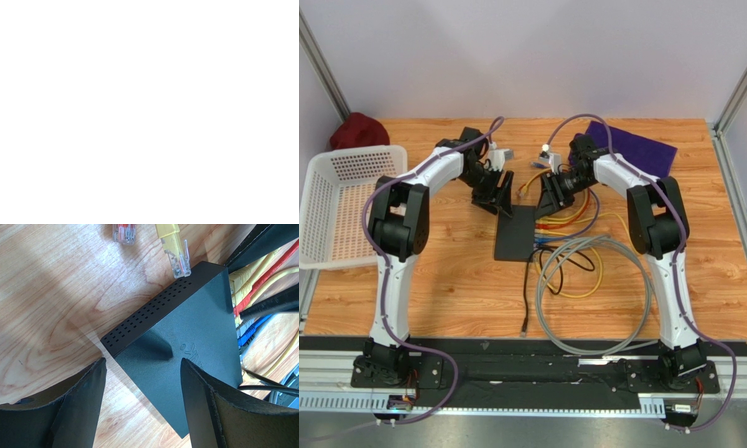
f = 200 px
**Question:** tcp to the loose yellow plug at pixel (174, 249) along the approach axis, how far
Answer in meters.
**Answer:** Looks like 0.019 m.

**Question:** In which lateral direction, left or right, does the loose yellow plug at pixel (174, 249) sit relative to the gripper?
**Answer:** Easy: right.

